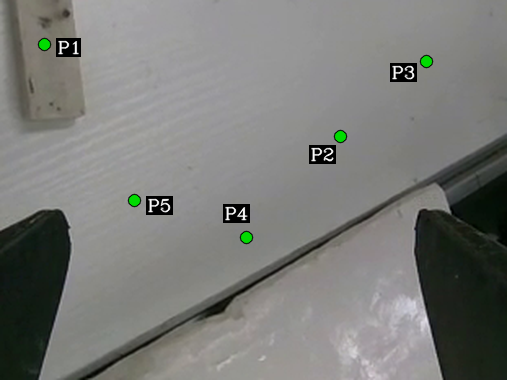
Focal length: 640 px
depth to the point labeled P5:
26.1 cm.
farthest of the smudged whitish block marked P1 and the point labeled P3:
The point labeled P3.
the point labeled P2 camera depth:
31.9 cm.
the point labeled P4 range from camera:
29.1 cm.
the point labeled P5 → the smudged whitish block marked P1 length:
7.0 cm.
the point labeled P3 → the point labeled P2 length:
7.7 cm.
